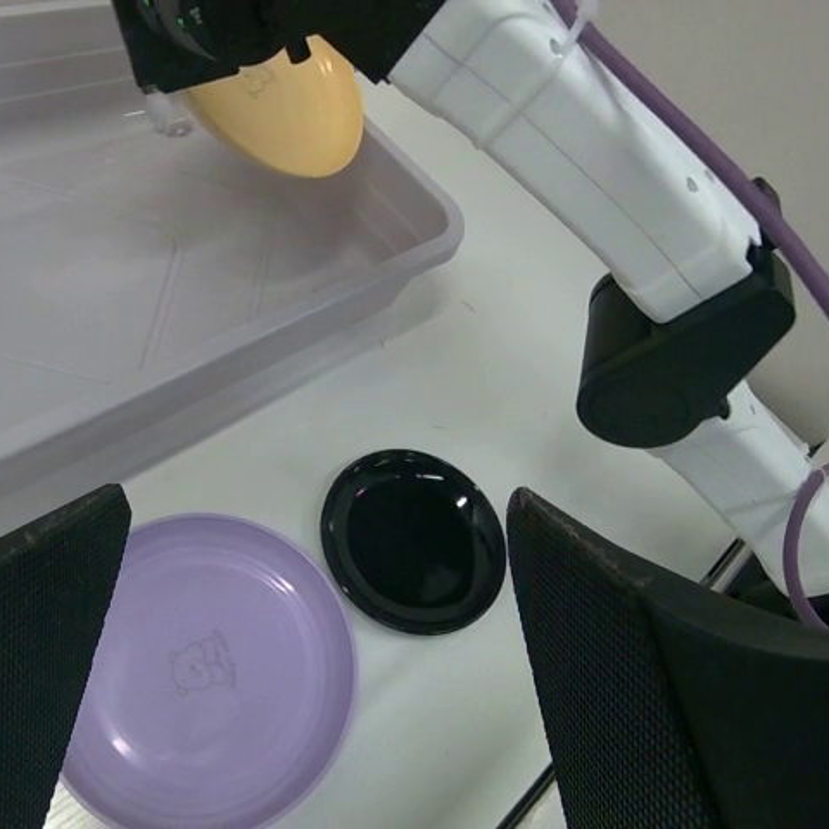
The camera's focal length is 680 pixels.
the black plate at (411, 534) measured width: 14.5 cm.
